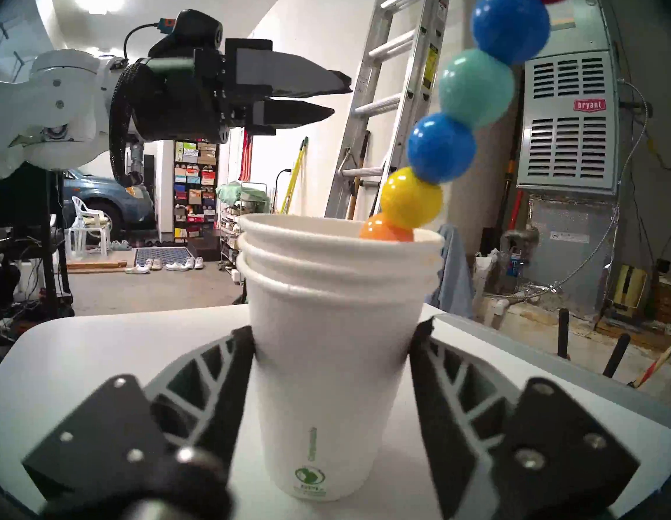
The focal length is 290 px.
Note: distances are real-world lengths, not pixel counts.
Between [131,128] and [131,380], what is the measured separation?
0.753ft

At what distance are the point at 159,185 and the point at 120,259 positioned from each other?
1.90 metres

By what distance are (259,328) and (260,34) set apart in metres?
4.19

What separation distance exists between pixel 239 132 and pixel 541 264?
155.71 inches

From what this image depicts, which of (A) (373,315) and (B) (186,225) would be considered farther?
(B) (186,225)

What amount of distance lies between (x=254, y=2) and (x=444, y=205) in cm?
340.1

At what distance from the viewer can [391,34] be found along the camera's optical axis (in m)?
1.41

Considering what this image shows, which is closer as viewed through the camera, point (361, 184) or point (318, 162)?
point (361, 184)

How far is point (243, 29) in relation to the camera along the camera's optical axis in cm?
334.9

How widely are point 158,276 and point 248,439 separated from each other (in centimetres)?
350.8

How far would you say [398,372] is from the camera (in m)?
0.10

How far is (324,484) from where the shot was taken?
0.11m

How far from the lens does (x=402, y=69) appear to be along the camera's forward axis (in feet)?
4.29

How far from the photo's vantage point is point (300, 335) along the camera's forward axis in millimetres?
87

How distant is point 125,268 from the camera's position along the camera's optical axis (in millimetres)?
3169

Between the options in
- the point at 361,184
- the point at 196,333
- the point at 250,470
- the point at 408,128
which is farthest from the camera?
the point at 361,184

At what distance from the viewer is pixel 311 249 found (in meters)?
0.08

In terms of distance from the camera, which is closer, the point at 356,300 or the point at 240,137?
the point at 356,300

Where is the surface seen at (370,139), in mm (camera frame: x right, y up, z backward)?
(206, 705, -1631)

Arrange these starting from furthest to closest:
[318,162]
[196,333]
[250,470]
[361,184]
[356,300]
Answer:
[318,162] → [361,184] → [196,333] → [250,470] → [356,300]

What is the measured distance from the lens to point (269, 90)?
0.606 feet

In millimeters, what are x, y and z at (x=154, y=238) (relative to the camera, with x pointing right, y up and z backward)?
(-3404, 417, -5045)

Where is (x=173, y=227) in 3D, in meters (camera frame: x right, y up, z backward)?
(-2.863, 0.578, -4.799)
